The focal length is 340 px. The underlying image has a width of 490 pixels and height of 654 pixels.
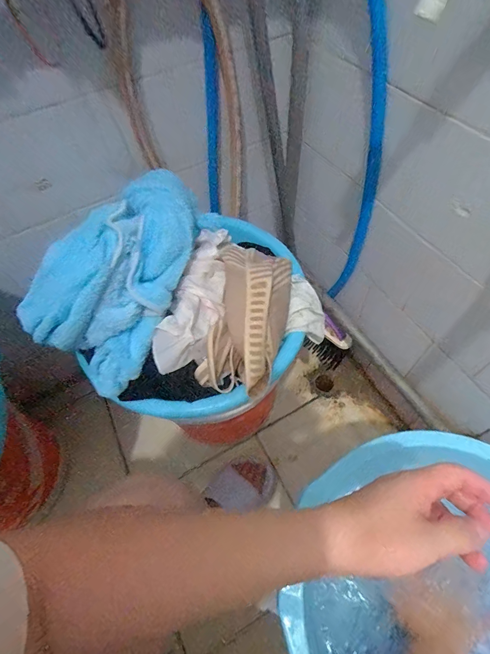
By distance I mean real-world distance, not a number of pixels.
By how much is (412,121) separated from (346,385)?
585 mm

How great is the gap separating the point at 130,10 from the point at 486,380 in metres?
0.673

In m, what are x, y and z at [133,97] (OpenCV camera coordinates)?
(-0.159, -0.328, 0.480)

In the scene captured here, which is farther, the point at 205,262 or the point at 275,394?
the point at 275,394

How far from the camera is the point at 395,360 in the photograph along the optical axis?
651mm

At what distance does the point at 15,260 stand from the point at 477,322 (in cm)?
72.6

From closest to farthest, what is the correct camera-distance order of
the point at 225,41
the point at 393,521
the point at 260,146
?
the point at 393,521, the point at 225,41, the point at 260,146

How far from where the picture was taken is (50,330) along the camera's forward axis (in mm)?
374

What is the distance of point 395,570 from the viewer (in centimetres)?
20.8

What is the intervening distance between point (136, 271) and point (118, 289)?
28mm

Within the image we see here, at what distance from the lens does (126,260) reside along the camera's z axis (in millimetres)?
364

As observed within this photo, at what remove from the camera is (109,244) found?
1.166ft

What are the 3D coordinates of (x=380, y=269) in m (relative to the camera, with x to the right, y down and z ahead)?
(0.243, -0.104, 0.604)

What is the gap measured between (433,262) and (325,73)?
1.130 feet

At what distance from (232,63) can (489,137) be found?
14.31 inches

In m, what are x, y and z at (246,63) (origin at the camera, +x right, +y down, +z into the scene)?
(0.002, -0.394, 0.502)

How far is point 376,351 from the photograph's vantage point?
680 millimetres

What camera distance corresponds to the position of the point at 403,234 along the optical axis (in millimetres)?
521

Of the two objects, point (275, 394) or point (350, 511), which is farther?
point (275, 394)

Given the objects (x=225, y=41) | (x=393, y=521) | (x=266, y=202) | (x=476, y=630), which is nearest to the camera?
(x=393, y=521)

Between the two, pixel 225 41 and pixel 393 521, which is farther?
pixel 225 41

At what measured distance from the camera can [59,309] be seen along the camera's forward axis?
351 mm

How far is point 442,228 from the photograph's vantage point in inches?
17.92
